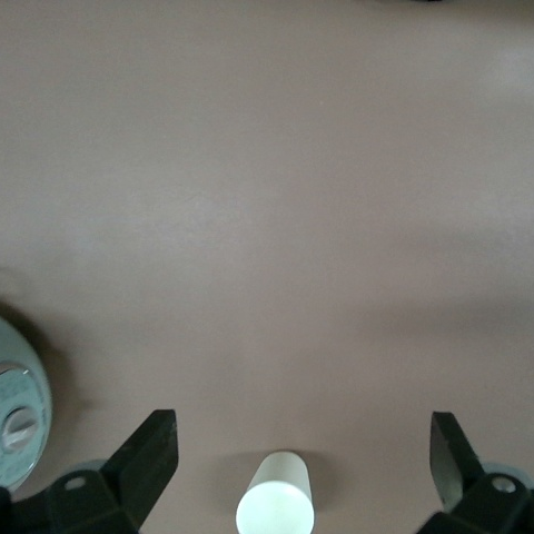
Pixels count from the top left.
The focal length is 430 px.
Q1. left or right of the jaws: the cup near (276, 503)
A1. left

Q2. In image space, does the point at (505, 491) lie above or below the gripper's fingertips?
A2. below

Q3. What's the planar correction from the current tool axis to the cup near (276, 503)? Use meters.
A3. 0.043 to the left; 0.187 down

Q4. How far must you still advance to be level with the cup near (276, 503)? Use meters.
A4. 0.241

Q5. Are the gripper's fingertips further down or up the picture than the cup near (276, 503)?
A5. up

